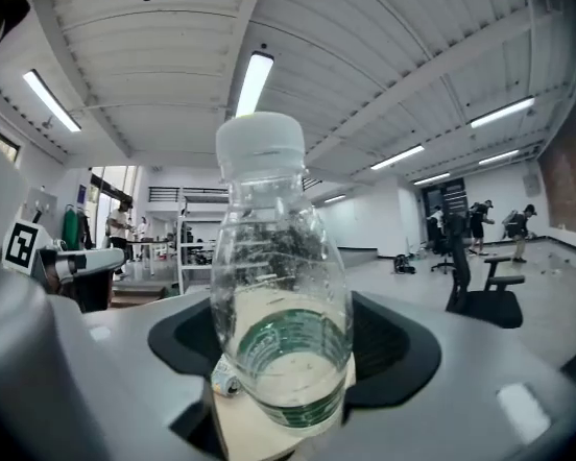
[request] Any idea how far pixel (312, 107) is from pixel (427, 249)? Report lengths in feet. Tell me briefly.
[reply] Just about 17.7 ft.
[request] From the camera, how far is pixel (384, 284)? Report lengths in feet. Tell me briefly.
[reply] Roughly 9.0 ft.
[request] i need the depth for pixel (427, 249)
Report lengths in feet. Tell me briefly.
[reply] Its depth is about 13.7 ft.
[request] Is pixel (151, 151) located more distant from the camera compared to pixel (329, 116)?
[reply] Yes
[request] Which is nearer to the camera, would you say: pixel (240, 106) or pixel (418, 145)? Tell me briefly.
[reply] Pixel (240, 106), I think.
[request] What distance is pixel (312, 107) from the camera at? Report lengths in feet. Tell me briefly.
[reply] Somewhere near 6.2 ft.
